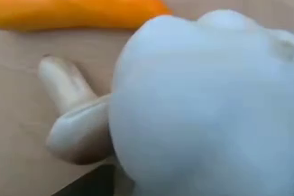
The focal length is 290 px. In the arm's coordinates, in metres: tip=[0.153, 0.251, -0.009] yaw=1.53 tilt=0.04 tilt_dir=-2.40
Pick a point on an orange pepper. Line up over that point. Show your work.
Orange pepper: pixel (70, 2)
Where the gripper would land: (185, 177)
Gap right in the picture ≈ -0.035 m
Gap up in the picture ≈ 0.060 m
Picture right, in the arm's axes = (cos(yaw), sin(yaw)) = (cos(1.53), sin(1.53)) = (0.041, 0.999)
Picture up, in the arm's axes = (-sin(yaw), cos(yaw)) = (-0.999, 0.041)
Move = gap right × picture right + gap up × picture up = -0.035 × (0.041, 0.999) + 0.060 × (-0.999, 0.041) = (-0.061, -0.033) m
New position = tip + move = (0.153, 0.251) + (-0.061, -0.033) = (0.092, 0.218) m
Distance to move = √((-0.061)² + (-0.033)²) = 0.069 m
Lined up to begin with (within 0.02 m)? 0.069 ≥ 0.02, so no
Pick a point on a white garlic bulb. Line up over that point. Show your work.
White garlic bulb: pixel (228, 125)
Where the gripper would land: (185, 177)
Gap right in the picture ≈ 0.005 m
Gap up in the picture ≈ 0.034 m
Picture right, in the arm's axes = (cos(yaw), sin(yaw)) = (cos(1.53), sin(1.53)) = (0.041, 0.999)
Picture up, in the arm's axes = (-sin(yaw), cos(yaw)) = (-0.999, 0.041)
Move = gap right × picture right + gap up × picture up = 0.005 × (0.041, 0.999) + 0.034 × (-0.999, 0.041) = (-0.034, 0.006) m
New position = tip + move = (0.153, 0.251) + (-0.034, 0.006) = (0.119, 0.257) m
Distance to move = √((-0.034)² + 0.006²) = 0.035 m
Lined up to begin with (within 0.02 m)? 0.035 ≥ 0.02, so no
